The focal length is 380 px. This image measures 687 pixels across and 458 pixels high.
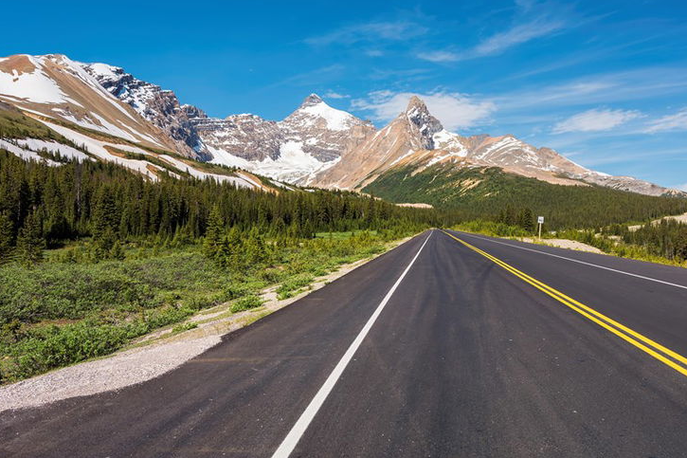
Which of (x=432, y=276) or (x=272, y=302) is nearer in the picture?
(x=272, y=302)

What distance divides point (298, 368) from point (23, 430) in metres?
3.25

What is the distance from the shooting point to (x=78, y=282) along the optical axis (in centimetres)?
2479

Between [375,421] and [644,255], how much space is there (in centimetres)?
3524

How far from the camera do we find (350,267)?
77.4 ft

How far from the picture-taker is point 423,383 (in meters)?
5.29

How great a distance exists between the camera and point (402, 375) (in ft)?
18.4

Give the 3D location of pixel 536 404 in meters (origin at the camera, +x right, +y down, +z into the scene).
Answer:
(2.35, 2.13, 4.48)

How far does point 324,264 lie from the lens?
28.0m

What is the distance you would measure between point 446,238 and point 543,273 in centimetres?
4602

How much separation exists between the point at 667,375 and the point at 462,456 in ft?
12.5

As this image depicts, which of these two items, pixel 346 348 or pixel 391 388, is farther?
pixel 346 348

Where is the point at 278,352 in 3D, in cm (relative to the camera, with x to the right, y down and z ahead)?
(-116, 224, 707)

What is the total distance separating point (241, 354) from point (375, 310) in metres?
4.27

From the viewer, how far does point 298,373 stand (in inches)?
234

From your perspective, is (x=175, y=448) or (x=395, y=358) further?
(x=395, y=358)

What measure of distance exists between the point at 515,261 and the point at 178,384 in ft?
70.1

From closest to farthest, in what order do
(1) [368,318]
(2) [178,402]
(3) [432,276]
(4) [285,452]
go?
1. (4) [285,452]
2. (2) [178,402]
3. (1) [368,318]
4. (3) [432,276]

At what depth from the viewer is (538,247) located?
3819 centimetres

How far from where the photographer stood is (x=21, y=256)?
1841 inches

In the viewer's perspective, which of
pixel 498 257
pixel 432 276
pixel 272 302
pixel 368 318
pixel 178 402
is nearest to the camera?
pixel 178 402

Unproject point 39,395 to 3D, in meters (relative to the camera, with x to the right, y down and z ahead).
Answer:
(-4.14, 2.29, 5.61)

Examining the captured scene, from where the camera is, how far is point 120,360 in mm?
7257
